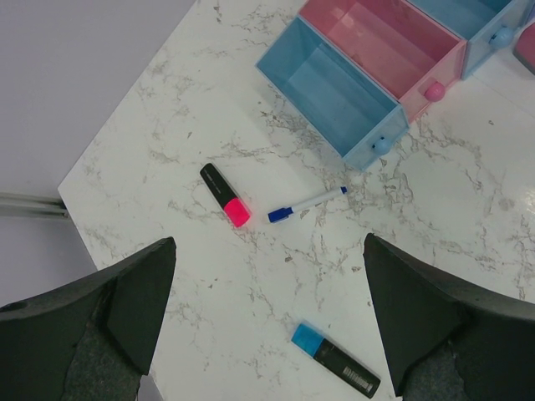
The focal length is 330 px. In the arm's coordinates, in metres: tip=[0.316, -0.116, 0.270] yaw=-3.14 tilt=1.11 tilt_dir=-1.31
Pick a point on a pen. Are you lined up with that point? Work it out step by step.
Pen: pixel (307, 204)
Spot straight below the gripper: (372, 250)
Offset right in the image ~ -0.076 m
Offset up in the image ~ 0.058 m
Image right, in the arm's axes = (cos(yaw), sin(yaw)) = (cos(-3.14), sin(-3.14)) = (-1.000, -0.002)
Image up, in the arm's axes = (-sin(yaw), cos(yaw)) = (0.002, -1.000)
Move = offset right * image right + offset up * image up = -0.076 * (-1.000, -0.002) + 0.058 * (0.002, -1.000) = (0.076, -0.058) m
Goal = tip + move = (0.316, -0.116) + (0.076, -0.058) = (0.392, -0.174) m
Length of the move = sqrt(0.076**2 + (-0.058)**2) = 0.096 m
Lined up (within 0.02 m)? 0.096 >= 0.02, so no
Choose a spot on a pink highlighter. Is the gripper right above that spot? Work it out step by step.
Pink highlighter: pixel (226, 195)
Spot straight below the gripper: (372, 250)
Offset right in the image ~ -0.188 m
Offset up in the image ~ 0.077 m
Image right, in the arm's axes = (cos(yaw), sin(yaw)) = (cos(-3.14), sin(-3.14)) = (-1.000, -0.002)
Image up, in the arm's axes = (-sin(yaw), cos(yaw)) = (0.002, -1.000)
Move = offset right * image right + offset up * image up = -0.188 * (-1.000, -0.002) + 0.077 * (0.002, -1.000) = (0.188, -0.077) m
Goal = tip + move = (0.316, -0.116) + (0.188, -0.077) = (0.504, -0.193) m
Length of the move = sqrt(0.188**2 + (-0.077)**2) = 0.203 m
Lined up (within 0.02 m)? 0.203 >= 0.02, so no
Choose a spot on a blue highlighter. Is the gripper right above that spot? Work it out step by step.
Blue highlighter: pixel (336, 360)
Spot straight below the gripper: (372, 250)
Offset right in the image ~ -0.043 m
Offset up in the image ~ -0.122 m
Image right, in the arm's axes = (cos(yaw), sin(yaw)) = (cos(-3.14), sin(-3.14)) = (-1.000, -0.002)
Image up, in the arm's axes = (-sin(yaw), cos(yaw)) = (0.002, -1.000)
Move = offset right * image right + offset up * image up = -0.043 * (-1.000, -0.002) + (-0.122) * (0.002, -1.000) = (0.043, 0.122) m
Goal = tip + move = (0.316, -0.116) + (0.043, 0.122) = (0.359, 0.006) m
Length of the move = sqrt(0.043**2 + 0.122**2) = 0.129 m
Lined up (within 0.02 m)? 0.129 >= 0.02, so no
